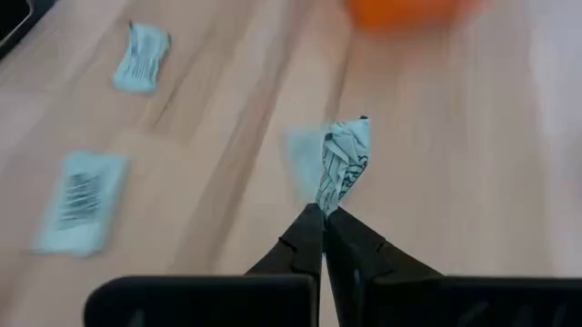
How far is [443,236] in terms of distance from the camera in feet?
0.688

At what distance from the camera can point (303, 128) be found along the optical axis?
221mm

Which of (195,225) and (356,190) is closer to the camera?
(195,225)

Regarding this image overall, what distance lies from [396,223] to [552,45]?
295 mm

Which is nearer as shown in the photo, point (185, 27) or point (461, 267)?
point (461, 267)

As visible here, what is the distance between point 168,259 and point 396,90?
0.216 m

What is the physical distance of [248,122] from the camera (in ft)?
0.703

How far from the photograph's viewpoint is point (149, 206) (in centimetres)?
18.0

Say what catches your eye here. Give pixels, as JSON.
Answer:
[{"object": "crumpled sachet", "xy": [341, 165]}]

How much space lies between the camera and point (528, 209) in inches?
9.15

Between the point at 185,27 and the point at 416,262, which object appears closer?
the point at 416,262

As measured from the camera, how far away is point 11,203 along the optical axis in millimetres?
166

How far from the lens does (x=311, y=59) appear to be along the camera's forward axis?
0.813 ft

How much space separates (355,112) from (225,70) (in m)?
0.107

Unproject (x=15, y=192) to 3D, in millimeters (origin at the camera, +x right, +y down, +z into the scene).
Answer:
(-160, 15, 168)

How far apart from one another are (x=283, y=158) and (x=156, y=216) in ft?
0.293

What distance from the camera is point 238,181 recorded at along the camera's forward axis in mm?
196

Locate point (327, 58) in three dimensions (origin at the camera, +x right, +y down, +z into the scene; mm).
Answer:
(30, -91, 251)
